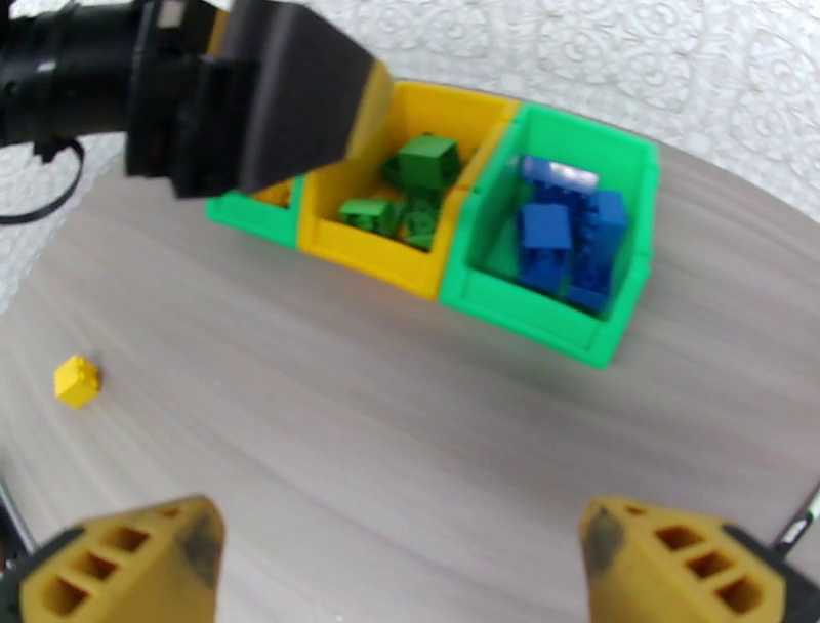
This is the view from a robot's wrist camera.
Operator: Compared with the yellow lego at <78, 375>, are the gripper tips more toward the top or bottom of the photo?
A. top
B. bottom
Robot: B.
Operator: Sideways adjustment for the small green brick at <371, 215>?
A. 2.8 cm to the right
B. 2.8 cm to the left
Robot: B.
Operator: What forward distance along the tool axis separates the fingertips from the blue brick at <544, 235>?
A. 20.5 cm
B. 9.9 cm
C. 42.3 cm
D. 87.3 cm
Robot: A.
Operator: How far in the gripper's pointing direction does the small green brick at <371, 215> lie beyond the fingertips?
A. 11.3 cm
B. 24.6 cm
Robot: B.
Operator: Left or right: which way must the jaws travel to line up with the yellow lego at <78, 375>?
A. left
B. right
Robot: A.
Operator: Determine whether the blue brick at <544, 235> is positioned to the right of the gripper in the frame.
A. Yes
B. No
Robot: A.
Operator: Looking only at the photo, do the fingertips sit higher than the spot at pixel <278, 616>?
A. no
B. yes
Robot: B.
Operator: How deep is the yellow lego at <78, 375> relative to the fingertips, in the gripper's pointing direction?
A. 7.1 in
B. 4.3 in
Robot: A.
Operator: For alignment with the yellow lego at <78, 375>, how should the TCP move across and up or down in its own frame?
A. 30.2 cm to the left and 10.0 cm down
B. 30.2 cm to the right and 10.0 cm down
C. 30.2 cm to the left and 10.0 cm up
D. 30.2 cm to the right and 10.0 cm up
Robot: A.
